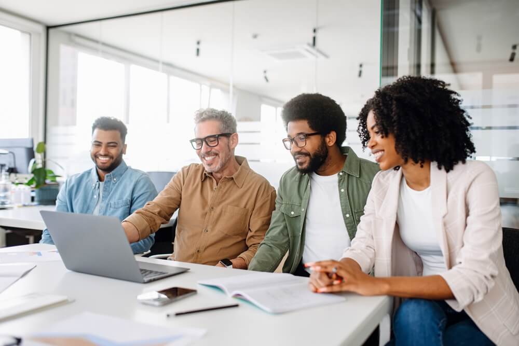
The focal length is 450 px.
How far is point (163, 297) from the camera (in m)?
1.124
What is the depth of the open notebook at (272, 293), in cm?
117.0
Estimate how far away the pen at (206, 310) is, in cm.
103.1
